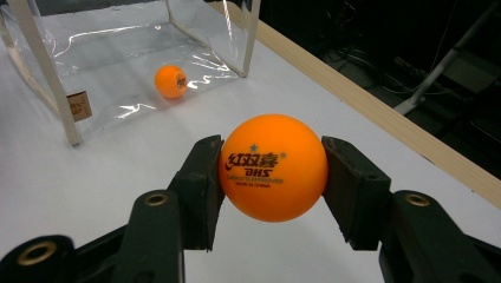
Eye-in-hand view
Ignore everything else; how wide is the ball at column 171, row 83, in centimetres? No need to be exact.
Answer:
4 cm.
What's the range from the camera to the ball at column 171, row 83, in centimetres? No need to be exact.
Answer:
31 cm.
